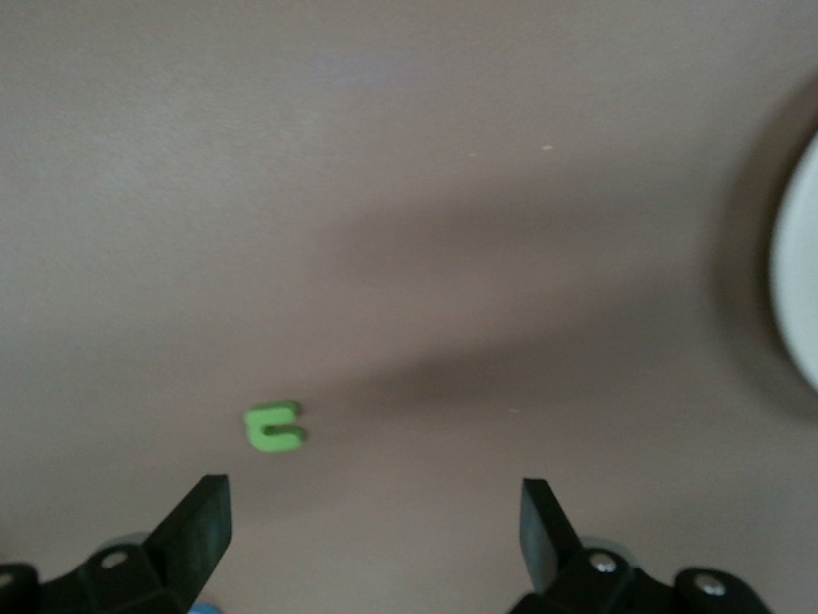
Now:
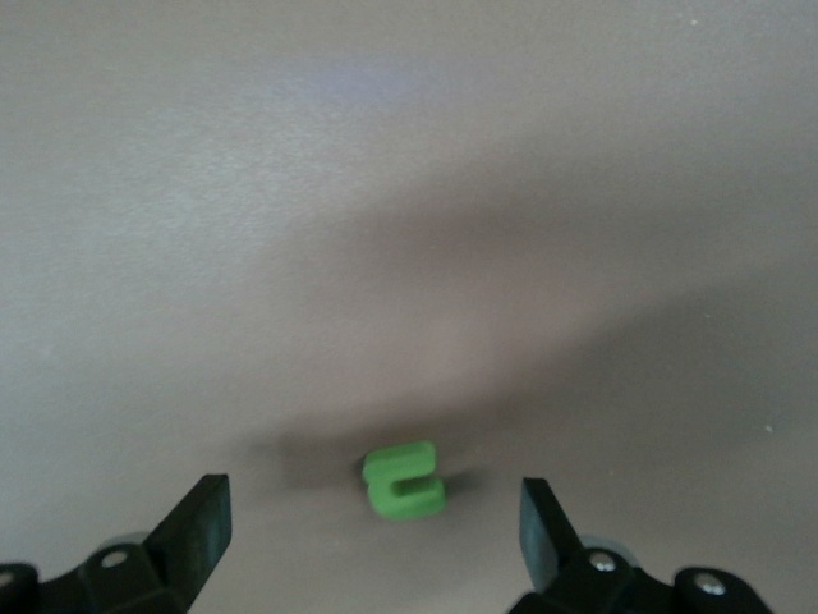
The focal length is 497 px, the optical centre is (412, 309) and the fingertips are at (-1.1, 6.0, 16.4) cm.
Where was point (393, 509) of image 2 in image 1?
[262, 443]
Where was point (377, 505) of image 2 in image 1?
[252, 440]
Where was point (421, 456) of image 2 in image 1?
[285, 410]
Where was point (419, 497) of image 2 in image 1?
[282, 437]
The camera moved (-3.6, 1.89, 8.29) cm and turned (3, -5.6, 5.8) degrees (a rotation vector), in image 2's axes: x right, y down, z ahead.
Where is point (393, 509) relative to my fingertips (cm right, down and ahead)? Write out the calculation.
Same point in image 1: (262, 443)
Lens distortion: small
Without the rotation = (262, 443) rotated by (-3, 5.6, -5.8) degrees = (327, 480)
Parallax in x = 327 − 393 = -66 px
Pixels from centre = 327 − 412 = -85 px
Depth = (focal length × move right − pixels from centre × move ahead) ÷ parallax = (497 × (-3.6) − (-85) × 8.29) ÷ (-66) = (-1789.2 − (-704.65)) ÷ (-66) = -1084.55 ÷ (-66) = 16.4 cm
Right of the camera = (x − centre x) × depth ÷ focal length = (393 − 412) × 16.4 ÷ 497 = -0.6 cm
Down from the camera = (y − centre y) × depth ÷ focal length = (509 − 309) × 16.4 ÷ 497 = 6.6 cm
From the fingertips = (right, down, depth) − fingertips = (-0.6, 6.6, 16.4) − (-1.1, 6.0, 16.4) = (0.5, 0.6, 0.0) cm
Between the fingers? yes
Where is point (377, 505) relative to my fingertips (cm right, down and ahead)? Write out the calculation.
Same point in image 1: (252, 440)
Lens distortion: small
Without the rotation = (252, 440) rotated by (-3, 5.6, -5.8) degrees = (317, 478)
Parallax in x = 317 − 377 = -60 px
Pixels from centre = 317 − 412 = -95 px
Depth = (focal length × move right − pixels from centre × move ahead) ÷ parallax = (497 × (-3.6) − (-95) × 8.29) ÷ (-60) = (-1789.2 − (-787.55)) ÷ (-60) = -1001.65 ÷ (-60) = 16.7 cm
Right of the camera = (x − centre x) × depth ÷ focal length = (377 − 412) × 16.7 ÷ 497 = -1.2 cm
Down from the camera = (y − centre y) × depth ÷ focal length = (505 − 309) × 16.7 ÷ 497 = 6.6 cm
From the fingertips = (right, down, depth) − fingertips = (-1.2, 6.6, 16.7) − (-1.1, 6.0, 16.4) = (-0.1, 0.6, 0.3) cm
Between the fingers? yes
